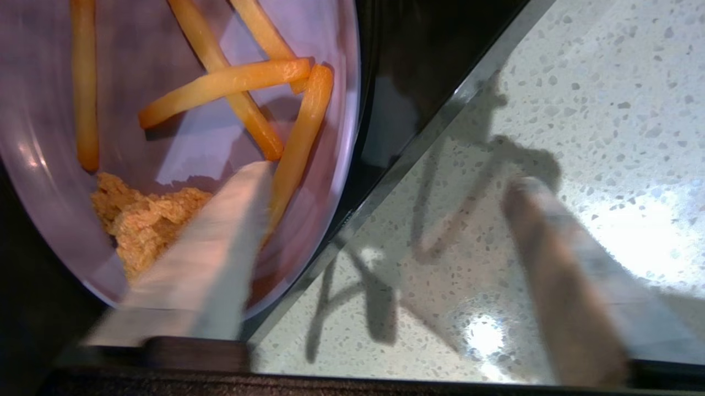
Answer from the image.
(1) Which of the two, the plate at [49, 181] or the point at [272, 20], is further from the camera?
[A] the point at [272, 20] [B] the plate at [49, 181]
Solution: [B]
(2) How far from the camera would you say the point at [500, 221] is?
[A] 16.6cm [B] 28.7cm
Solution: [A]
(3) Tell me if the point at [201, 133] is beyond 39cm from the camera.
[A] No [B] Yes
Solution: [A]
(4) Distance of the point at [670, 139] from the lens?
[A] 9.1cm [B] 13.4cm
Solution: [B]
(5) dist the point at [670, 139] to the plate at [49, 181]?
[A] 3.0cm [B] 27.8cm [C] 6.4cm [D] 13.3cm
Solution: [B]
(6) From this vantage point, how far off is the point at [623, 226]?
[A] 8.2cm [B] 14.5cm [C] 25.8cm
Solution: [B]
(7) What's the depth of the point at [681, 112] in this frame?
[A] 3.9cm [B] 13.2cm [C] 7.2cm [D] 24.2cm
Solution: [B]
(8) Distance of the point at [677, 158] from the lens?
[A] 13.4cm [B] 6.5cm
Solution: [A]
